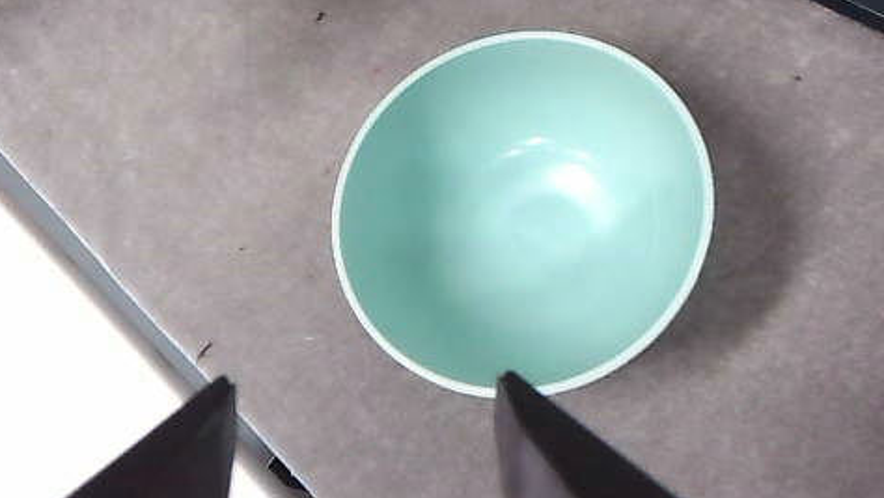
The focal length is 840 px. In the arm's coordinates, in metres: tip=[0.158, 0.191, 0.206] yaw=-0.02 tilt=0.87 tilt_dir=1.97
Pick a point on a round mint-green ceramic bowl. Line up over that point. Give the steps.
Round mint-green ceramic bowl: pixel (524, 209)
Spot straight below the gripper: (602, 492)
Gap right in the picture ≈ -0.017 m
Gap up in the picture ≈ 0.101 m
Picture right, in the arm's axes = (cos(yaw), sin(yaw)) = (cos(-0.02), sin(-0.02)) = (1.000, -0.020)
Picture up, in the arm's axes = (-sin(yaw), cos(yaw)) = (0.020, 1.000)
Move = gap right × picture right + gap up × picture up = -0.017 × (1.000, -0.020) + 0.101 × (0.020, 1.000) = (-0.015, 0.101) m
Target = tip + move = (0.158, 0.191) + (-0.015, 0.101) = (0.143, 0.292) m
Distance to move = √((-0.015)² + 0.101²) = 0.102 m
Lined up already (within 0.02 m)? 0.102 ≥ 0.02, so no
